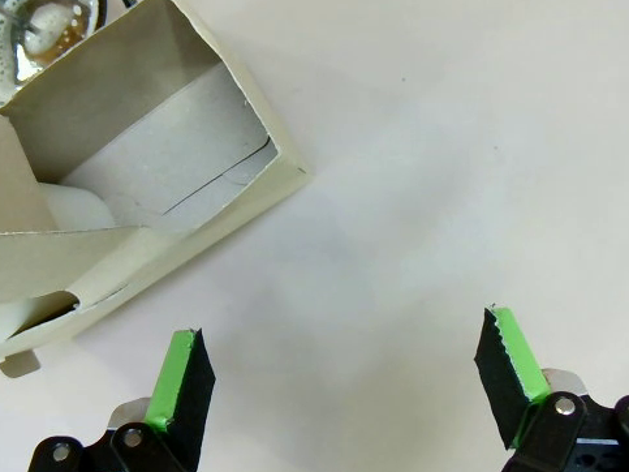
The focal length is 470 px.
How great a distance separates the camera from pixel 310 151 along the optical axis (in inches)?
9.65

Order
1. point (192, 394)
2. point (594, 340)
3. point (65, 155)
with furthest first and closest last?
point (65, 155) → point (594, 340) → point (192, 394)

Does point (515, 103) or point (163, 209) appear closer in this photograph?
point (515, 103)

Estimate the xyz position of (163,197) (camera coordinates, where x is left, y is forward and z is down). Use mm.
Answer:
(85, 257, -21)

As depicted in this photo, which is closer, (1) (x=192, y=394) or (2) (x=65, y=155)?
(1) (x=192, y=394)

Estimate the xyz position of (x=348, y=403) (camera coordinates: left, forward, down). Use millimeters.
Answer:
(-18, 241, 89)

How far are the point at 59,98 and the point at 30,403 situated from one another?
0.211m

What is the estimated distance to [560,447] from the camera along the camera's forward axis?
7.3 cm

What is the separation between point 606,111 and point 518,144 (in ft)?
0.191

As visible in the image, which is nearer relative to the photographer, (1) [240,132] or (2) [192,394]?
(2) [192,394]

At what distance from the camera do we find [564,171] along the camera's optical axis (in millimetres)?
224

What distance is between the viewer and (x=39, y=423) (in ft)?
0.890

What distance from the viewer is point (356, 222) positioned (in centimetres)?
24.1

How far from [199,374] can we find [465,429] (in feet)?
0.543

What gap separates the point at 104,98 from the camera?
8.56 inches

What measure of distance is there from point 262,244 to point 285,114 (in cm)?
7.1

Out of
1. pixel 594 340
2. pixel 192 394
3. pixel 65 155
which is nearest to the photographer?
pixel 192 394

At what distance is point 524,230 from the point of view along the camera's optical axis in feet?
0.748

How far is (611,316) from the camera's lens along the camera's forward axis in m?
0.220

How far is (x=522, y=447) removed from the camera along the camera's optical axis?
0.076m

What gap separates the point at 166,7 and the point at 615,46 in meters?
0.241

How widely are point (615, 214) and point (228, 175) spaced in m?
0.212

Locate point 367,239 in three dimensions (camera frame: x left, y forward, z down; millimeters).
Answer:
(-27, 240, 2)
